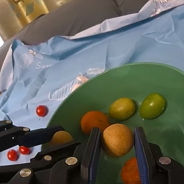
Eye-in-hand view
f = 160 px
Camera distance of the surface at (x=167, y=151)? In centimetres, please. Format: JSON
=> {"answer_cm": 17.4}
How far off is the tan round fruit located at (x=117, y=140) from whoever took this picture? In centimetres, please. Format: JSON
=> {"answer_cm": 10.4}
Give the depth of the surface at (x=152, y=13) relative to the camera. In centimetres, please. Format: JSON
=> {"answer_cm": 45.5}
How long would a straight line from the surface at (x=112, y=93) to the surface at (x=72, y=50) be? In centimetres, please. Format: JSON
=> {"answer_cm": 40.2}
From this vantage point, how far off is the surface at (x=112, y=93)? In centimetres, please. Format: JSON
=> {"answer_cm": 25.7}
